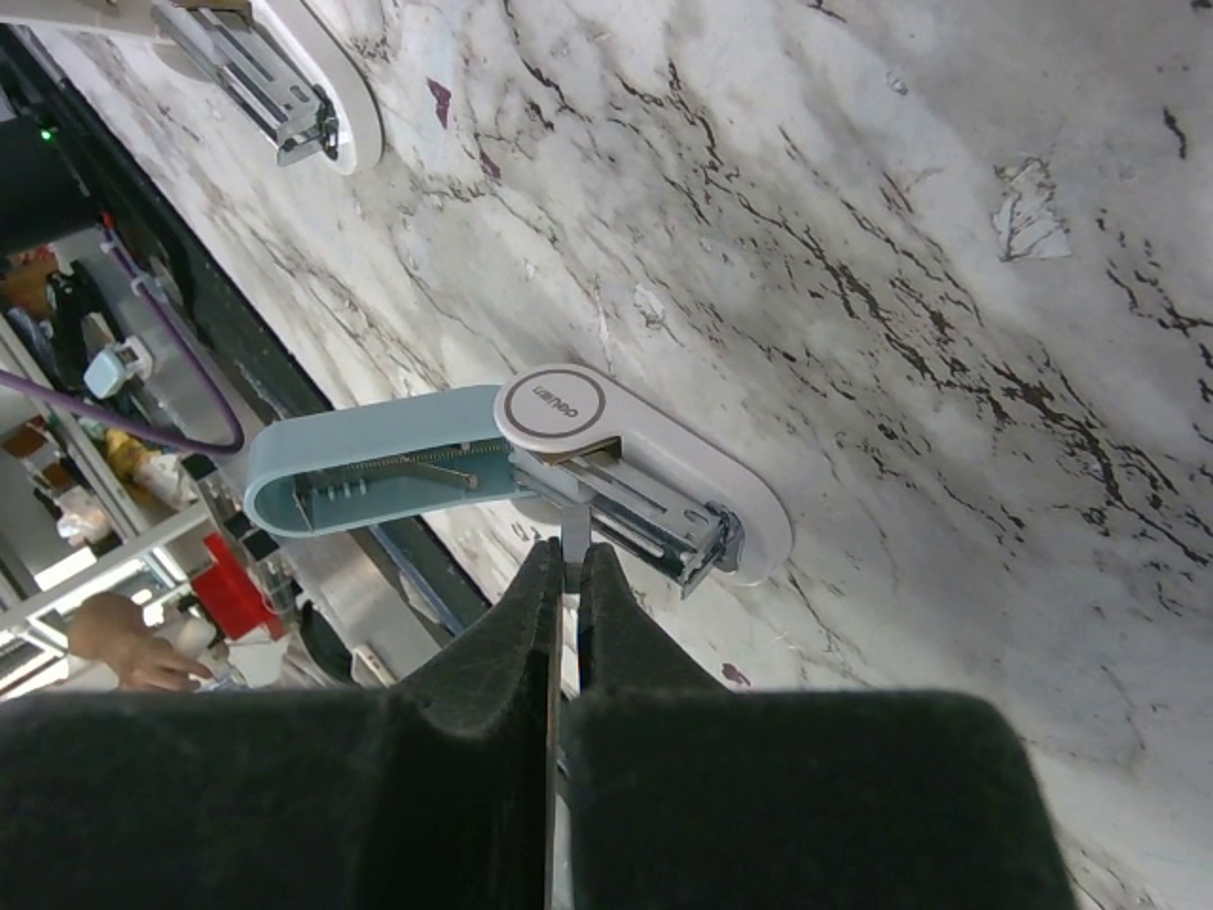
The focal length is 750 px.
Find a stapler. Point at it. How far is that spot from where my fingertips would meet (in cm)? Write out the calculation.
Where the fingertips would meet: pixel (583, 558), depth ≈ 14.9 cm
Stapler: pixel (565, 436), depth ≈ 15.1 cm
Ahead = object depth − fingertip depth = 15.1 − 14.9 = 0.2 cm
Right of the fingertips ≈ -0.4 cm
Down from the fingertips ≈ -2.4 cm
Total distance = √(ahead² + right² + down²) = √(0.2² + (-0.4)² + (-2.4)²) = 2.4 cm
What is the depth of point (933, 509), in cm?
11.6
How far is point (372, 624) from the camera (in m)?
0.613
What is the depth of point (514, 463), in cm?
16.7
